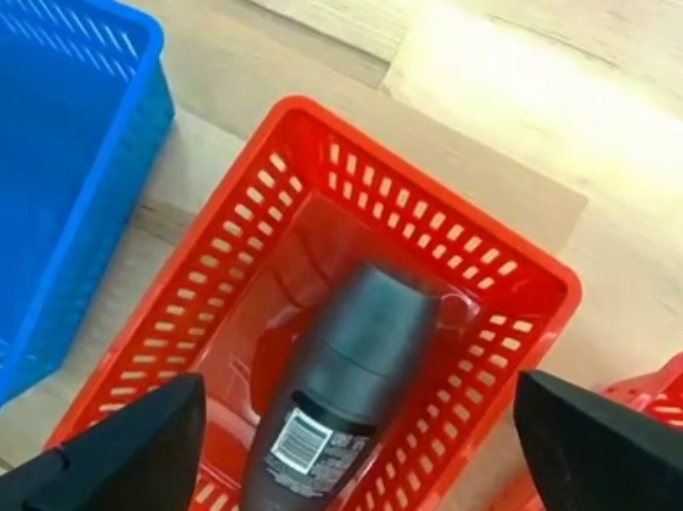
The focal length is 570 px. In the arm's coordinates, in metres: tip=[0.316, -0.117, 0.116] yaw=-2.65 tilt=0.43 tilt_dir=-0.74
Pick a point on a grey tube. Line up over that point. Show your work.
Grey tube: pixel (340, 398)
Going straight down, the gripper lands at: (387, 373)
Offset right in the picture ≈ -0.016 m
Offset up in the picture ≈ -0.009 m
Picture right, in the arm's axes = (cos(yaw), sin(yaw)) = (cos(-2.65), sin(-2.65)) = (-0.882, -0.472)
Picture up, in the arm's axes = (-sin(yaw), cos(yaw)) = (0.472, -0.882)
Move = offset right * picture right + offset up * picture up = -0.016 * (-0.882, -0.472) + (-0.009) * (0.472, -0.882) = (0.010, 0.015) m
Goal = tip + move = (0.316, -0.117) + (0.010, 0.015) = (0.326, -0.102) m
Length of the move = sqrt(0.010^2 + 0.015^2) = 0.018 m
Lined up to begin with (within 0.02 m)? 0.018 < 0.02, so yes
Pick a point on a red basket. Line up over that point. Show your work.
Red basket: pixel (506, 301)
Going straight down, the gripper lands at: (387, 373)
Offset right in the picture ≈ 0.043 m
Offset up in the picture ≈ 0.025 m
Picture right, in the arm's axes = (cos(yaw), sin(yaw)) = (cos(-2.65), sin(-2.65)) = (-0.882, -0.472)
Picture up, in the arm's axes = (-sin(yaw), cos(yaw)) = (0.472, -0.882)
Move = offset right * picture right + offset up * picture up = 0.043 * (-0.882, -0.472) + 0.025 * (0.472, -0.882) = (-0.026, -0.042) m
Goal = tip + move = (0.316, -0.117) + (-0.026, -0.042) = (0.290, -0.159) m
Length of the move = sqrt((-0.026)^2 + (-0.042)^2) = 0.049 m
Lined up to begin with (within 0.02 m)? 0.049 >= 0.02, so no
